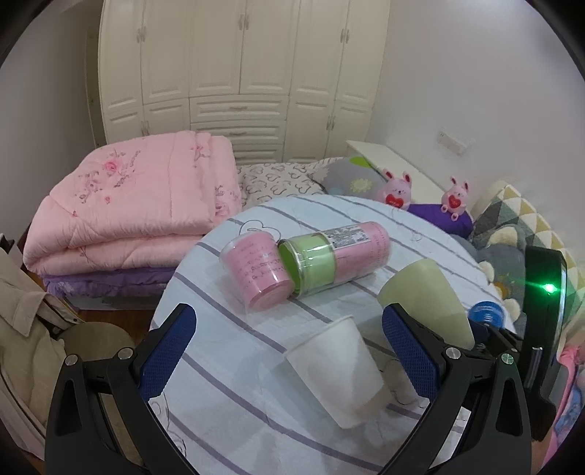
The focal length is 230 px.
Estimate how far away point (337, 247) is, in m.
0.237
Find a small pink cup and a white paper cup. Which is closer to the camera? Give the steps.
Small pink cup: pixel (263, 281), depth ≈ 21.3 cm
White paper cup: pixel (336, 365), depth ≈ 14.9 cm
Comparison: 14.9 < 21.3
Answer: white paper cup
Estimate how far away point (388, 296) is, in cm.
18.0
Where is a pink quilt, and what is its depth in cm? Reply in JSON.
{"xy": [141, 200], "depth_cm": 63.0}
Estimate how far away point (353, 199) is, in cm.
43.6
